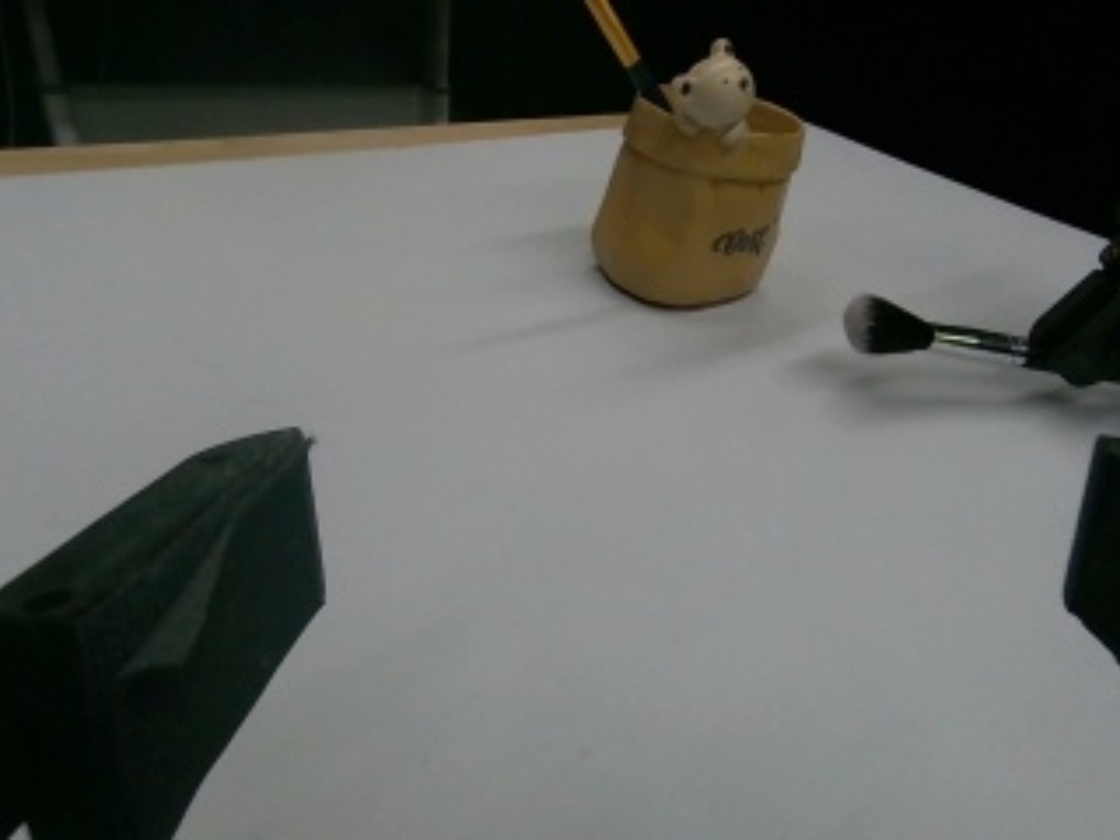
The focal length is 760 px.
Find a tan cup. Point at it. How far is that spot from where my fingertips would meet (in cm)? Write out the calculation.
Where the fingertips would meet: at (681, 471), depth ≈ 11.4 cm
Tan cup: at (684, 232), depth ≈ 31.3 cm
Forward = object depth − fingertip depth = 31.3 − 11.4 = 19.9 cm
Right of the fingertips ≈ 1.8 cm
Down from the fingertips ≈ -8.5 cm
Total distance = √(forward² + right² + down²) = √(19.9² + 1.8² + (-8.5)²) = 21.7 cm
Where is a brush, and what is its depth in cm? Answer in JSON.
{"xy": [887, 327], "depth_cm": 28.6}
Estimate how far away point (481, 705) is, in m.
0.165
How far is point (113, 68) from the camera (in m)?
1.377
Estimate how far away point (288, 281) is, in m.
0.302
